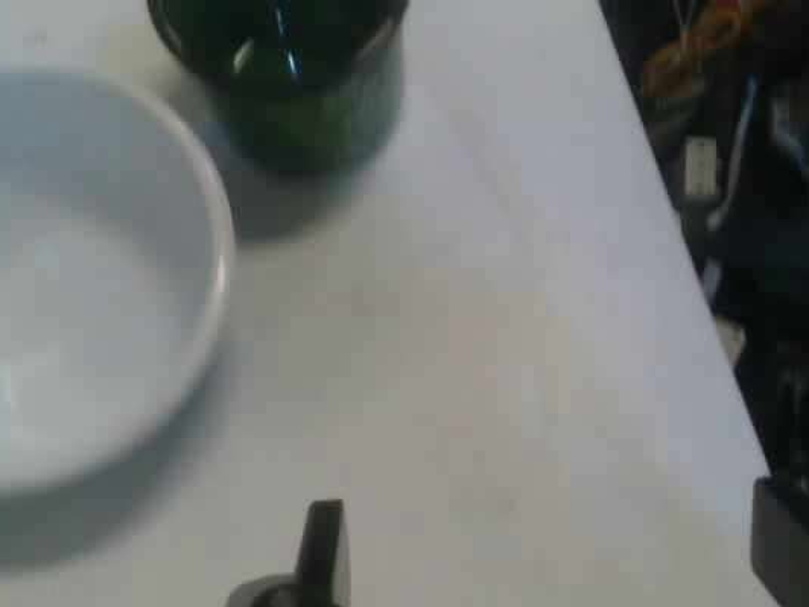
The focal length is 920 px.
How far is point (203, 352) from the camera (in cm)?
30.3
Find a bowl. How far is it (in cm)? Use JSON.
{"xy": [41, 273], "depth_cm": 36.4}
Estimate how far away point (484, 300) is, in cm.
35.8
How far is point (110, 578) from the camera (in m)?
0.34
